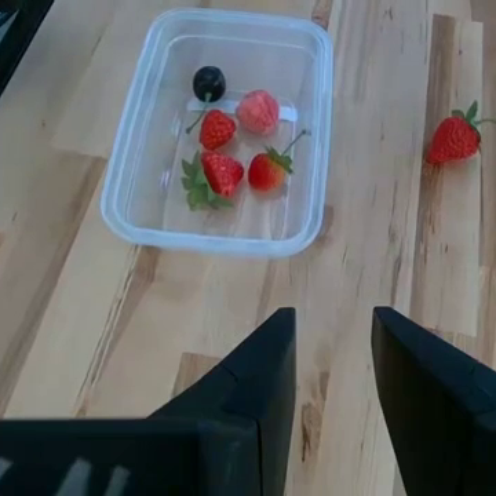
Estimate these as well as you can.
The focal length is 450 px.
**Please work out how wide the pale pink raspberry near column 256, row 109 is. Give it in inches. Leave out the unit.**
1.2

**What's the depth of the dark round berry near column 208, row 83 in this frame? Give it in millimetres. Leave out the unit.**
320

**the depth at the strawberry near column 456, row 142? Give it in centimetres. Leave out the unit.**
30.6

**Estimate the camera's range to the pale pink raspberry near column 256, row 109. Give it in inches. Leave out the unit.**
12.2

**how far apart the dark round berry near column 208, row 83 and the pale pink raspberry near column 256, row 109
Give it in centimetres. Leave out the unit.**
4.4

